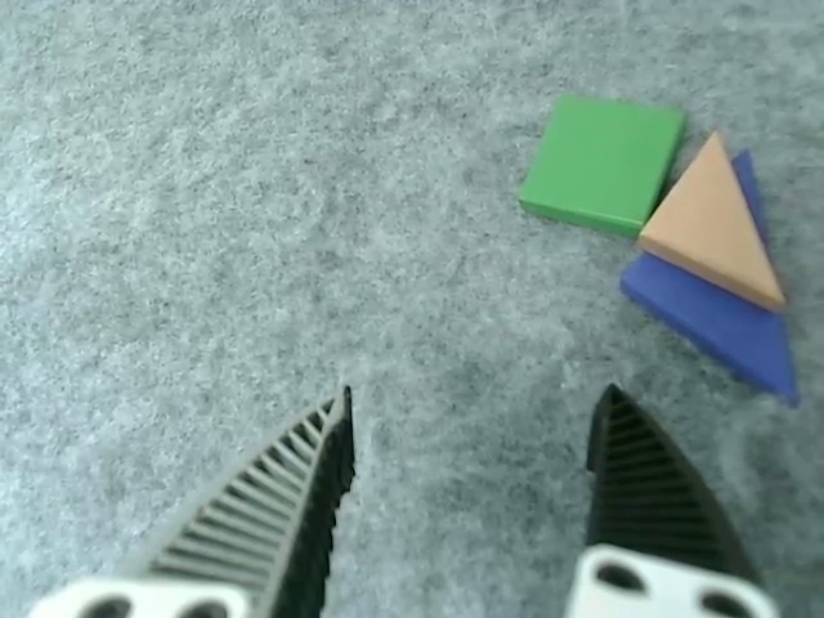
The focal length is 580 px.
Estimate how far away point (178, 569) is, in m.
0.077
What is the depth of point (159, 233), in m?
0.213
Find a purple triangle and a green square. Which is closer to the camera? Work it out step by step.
Purple triangle: pixel (737, 331), depth ≈ 13.9 cm
Green square: pixel (601, 161), depth ≈ 16.3 cm
Comparison: 13.9 < 16.3
Closer to the camera: purple triangle
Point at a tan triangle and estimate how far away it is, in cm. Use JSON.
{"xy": [702, 231], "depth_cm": 14.2}
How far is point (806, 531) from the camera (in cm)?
12.7
